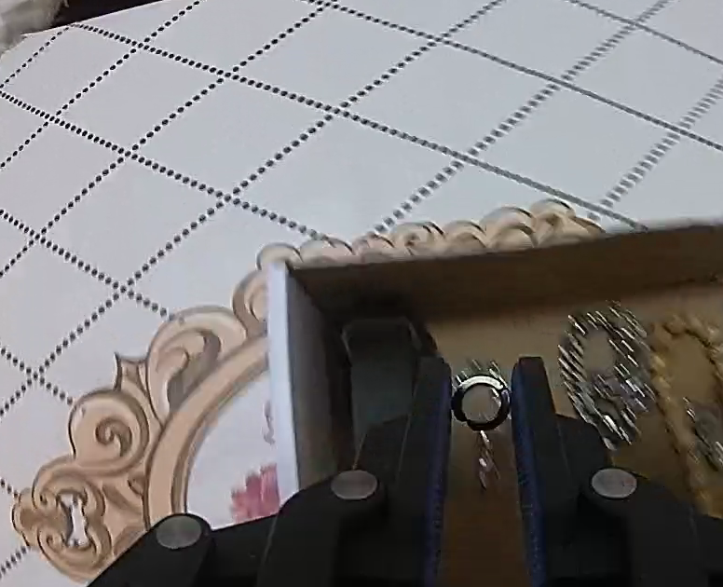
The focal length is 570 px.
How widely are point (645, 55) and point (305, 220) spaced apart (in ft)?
0.614

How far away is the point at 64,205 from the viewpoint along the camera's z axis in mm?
255

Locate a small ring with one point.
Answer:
[482, 401]

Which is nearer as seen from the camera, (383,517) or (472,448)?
(383,517)

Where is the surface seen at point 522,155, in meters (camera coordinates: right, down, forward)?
(0.069, -0.060, 0.237)

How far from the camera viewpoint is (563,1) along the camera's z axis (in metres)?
0.257

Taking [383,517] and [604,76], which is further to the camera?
[604,76]

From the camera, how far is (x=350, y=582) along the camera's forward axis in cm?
6.8

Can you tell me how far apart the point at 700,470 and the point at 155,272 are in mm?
240

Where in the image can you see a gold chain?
(705, 366)

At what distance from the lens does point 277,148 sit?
0.250m

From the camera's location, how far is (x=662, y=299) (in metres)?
0.211

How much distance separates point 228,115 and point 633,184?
0.189 meters

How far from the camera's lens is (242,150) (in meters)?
0.251

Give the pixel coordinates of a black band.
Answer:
[377,357]

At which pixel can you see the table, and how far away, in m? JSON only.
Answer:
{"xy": [377, 77], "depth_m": 0.254}

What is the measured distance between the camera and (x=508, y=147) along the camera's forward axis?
0.782 feet

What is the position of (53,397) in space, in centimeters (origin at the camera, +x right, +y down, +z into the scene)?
(-14.2, 5.0, 23.2)

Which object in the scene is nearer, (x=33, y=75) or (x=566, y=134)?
(x=566, y=134)

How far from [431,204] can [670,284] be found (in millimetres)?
104

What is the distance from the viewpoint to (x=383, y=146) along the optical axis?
0.802ft
